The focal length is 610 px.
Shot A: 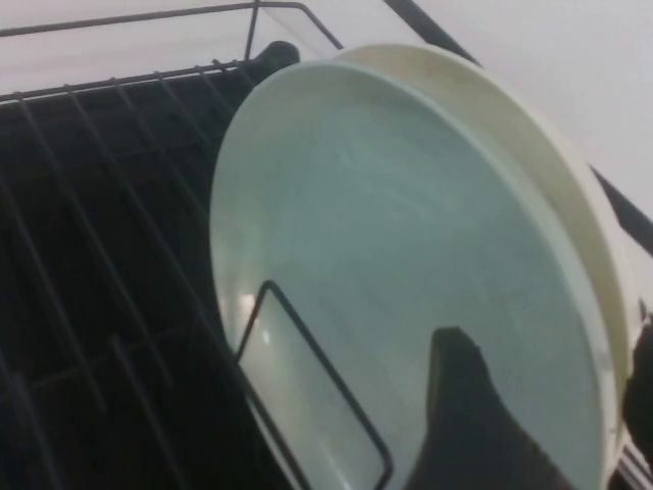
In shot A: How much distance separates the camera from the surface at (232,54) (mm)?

519 mm

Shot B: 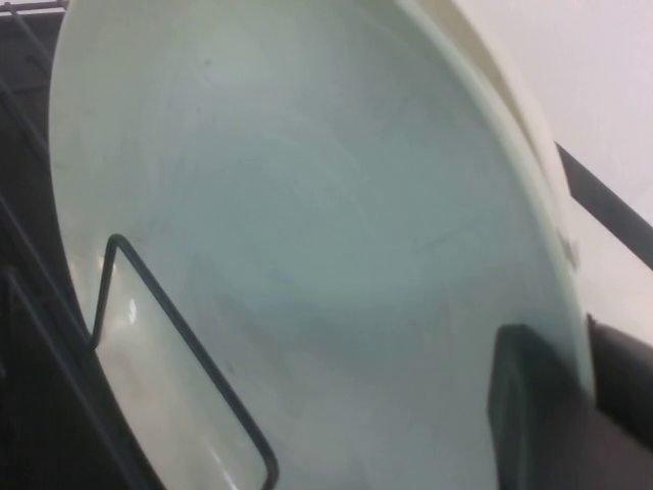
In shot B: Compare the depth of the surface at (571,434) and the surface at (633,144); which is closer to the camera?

the surface at (571,434)

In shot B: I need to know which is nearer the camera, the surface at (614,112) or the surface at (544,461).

the surface at (544,461)

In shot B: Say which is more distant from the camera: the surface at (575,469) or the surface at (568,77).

the surface at (568,77)

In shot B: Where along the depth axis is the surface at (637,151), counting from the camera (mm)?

296 mm

